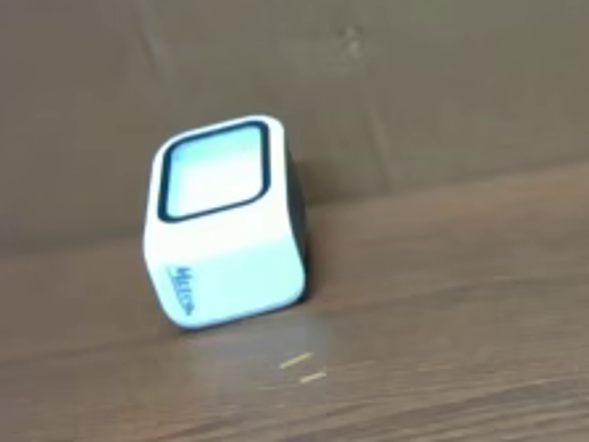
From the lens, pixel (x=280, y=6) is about 24.1 inches away.
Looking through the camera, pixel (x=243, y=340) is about 20.4 inches away.
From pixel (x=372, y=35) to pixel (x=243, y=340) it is 9.1 inches.
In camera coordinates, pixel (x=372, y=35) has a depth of 23.7 inches.
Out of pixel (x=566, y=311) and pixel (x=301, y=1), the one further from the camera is pixel (x=301, y=1).
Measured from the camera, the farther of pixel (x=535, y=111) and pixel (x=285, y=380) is pixel (x=535, y=111).
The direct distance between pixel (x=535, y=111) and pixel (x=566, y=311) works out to 7.9 inches.
